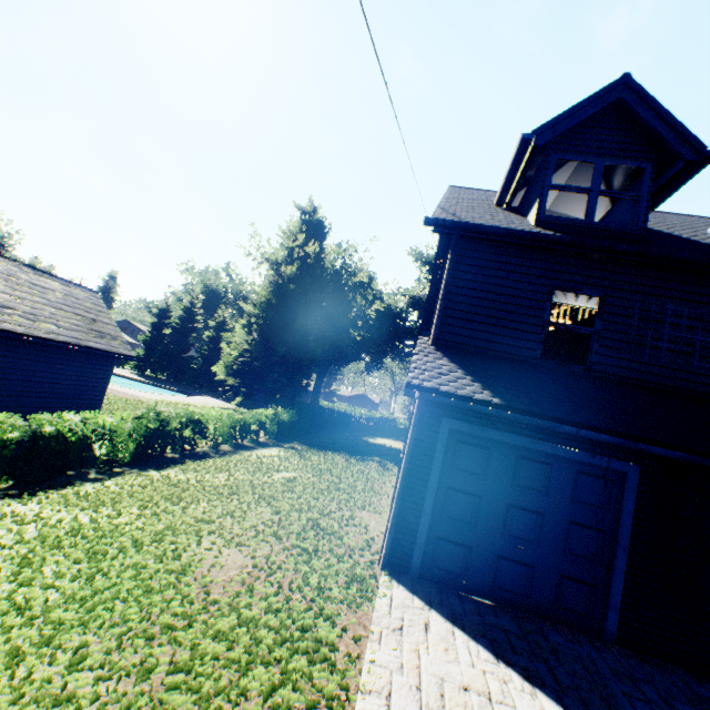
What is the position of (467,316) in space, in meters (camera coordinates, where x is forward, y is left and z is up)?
(7.22, -2.29, 0.78)

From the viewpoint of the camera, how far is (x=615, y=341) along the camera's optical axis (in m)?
6.71

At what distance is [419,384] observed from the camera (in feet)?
19.5

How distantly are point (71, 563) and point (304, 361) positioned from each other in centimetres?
3532

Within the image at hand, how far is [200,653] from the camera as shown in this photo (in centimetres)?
400

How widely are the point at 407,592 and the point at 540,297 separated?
5956 millimetres

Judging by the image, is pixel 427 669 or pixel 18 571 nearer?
pixel 427 669

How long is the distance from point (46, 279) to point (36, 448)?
717 centimetres

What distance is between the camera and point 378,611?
5230mm

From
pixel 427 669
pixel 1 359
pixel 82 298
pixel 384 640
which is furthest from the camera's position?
pixel 82 298

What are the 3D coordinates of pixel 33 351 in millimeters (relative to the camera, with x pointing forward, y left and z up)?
(11180, 10114, 122)

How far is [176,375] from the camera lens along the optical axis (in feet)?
168

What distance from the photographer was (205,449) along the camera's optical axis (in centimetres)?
1622

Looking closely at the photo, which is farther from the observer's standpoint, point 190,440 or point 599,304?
point 190,440

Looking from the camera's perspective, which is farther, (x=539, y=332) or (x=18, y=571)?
(x=539, y=332)

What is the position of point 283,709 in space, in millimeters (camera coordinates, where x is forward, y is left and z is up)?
(3182, 641, -3177)

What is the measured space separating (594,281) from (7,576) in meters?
10.7

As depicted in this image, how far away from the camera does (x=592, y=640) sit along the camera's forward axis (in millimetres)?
5926

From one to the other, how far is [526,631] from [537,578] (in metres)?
0.94

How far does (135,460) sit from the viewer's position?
39.8 feet

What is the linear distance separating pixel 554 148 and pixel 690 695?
974 centimetres

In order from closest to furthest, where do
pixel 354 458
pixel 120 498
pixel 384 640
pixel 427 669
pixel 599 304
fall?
pixel 427 669, pixel 384 640, pixel 599 304, pixel 120 498, pixel 354 458

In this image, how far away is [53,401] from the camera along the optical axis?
39.8ft
